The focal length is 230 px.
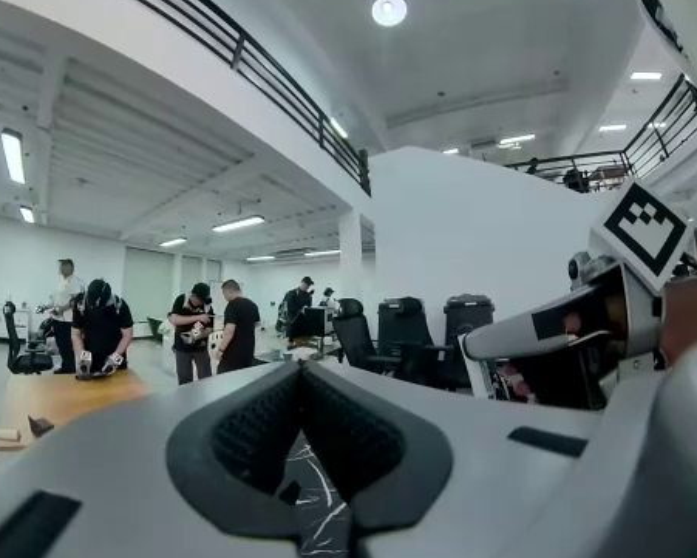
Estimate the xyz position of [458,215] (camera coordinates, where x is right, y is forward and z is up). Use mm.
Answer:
(1859, 3752, 1013)

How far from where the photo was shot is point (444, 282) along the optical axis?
380.6 centimetres

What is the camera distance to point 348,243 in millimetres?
3443

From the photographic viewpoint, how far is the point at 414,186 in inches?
157.93

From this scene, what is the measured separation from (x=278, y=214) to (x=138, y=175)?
8.143 feet

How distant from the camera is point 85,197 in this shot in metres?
2.200

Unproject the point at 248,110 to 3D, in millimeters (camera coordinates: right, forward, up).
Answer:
(-742, 1421, 1320)

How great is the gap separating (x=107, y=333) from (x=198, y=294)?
1.031 m

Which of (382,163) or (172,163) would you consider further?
(382,163)

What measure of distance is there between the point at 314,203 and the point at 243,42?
8.328ft

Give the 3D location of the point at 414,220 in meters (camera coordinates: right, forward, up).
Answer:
(1.174, 3.994, 0.997)

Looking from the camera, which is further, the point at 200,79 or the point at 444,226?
the point at 444,226

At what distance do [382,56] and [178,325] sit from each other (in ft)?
19.043

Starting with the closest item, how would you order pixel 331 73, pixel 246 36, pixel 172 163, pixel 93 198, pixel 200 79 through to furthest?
1. pixel 200 79
2. pixel 246 36
3. pixel 172 163
4. pixel 93 198
5. pixel 331 73

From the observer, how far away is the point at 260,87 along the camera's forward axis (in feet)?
5.939

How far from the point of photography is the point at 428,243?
12.802ft

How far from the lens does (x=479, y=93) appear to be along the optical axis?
14.964 ft

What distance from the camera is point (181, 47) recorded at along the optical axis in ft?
2.648

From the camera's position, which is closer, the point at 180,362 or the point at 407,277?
the point at 180,362

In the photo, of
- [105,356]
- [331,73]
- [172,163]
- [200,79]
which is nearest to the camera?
[200,79]

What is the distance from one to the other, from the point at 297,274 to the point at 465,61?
6934mm

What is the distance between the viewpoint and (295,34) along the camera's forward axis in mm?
2435

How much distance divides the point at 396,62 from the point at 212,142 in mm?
4347
